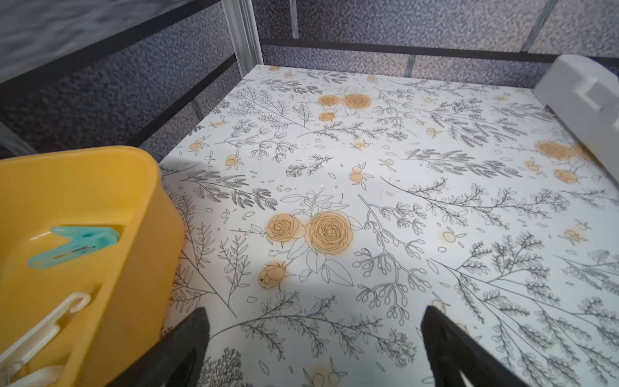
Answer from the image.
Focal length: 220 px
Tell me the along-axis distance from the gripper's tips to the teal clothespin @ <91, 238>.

I'd say 7.9 centimeters.

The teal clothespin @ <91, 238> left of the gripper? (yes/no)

Yes.

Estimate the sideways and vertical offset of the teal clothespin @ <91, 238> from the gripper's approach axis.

Shift 17.9 centimeters to the left and 2.2 centimeters down.

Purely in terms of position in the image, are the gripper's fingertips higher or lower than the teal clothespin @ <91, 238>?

In the image, the gripper's fingertips appear lower than the teal clothespin @ <91, 238>.

